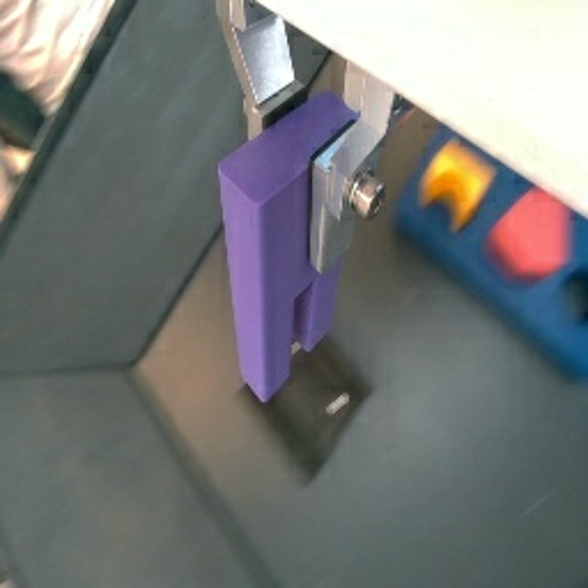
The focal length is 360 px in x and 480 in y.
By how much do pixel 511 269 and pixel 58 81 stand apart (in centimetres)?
79.3

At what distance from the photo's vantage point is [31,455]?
18.02 inches

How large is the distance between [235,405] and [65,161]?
1.047ft

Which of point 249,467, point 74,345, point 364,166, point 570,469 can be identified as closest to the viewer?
point 364,166

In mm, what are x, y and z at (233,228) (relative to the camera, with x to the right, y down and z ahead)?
(-18, -17, 122)

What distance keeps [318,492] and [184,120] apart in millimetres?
396

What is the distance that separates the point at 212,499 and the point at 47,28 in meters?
0.687

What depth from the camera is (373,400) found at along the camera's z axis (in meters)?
0.435

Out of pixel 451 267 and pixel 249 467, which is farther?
pixel 249 467

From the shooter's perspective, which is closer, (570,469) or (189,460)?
(570,469)

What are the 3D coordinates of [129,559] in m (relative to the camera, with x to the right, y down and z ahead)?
(-0.189, 0.240, 0.427)

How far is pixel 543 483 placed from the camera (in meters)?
0.374

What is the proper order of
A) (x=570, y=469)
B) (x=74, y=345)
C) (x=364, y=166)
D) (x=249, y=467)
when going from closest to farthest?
(x=364, y=166)
(x=570, y=469)
(x=249, y=467)
(x=74, y=345)

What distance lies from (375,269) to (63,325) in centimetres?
43.3

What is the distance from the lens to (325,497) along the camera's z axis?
1.452ft

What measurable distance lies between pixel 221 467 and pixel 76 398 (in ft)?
0.723

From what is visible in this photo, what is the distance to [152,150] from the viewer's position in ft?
1.526

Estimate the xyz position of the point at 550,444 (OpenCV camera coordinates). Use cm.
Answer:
(27.8, 11.9, 37.5)

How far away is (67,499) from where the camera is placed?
0.443 meters

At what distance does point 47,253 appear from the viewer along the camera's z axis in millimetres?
470

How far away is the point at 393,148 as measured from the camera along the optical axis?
455mm

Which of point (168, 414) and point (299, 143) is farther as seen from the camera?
point (168, 414)

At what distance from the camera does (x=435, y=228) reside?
0.384 m
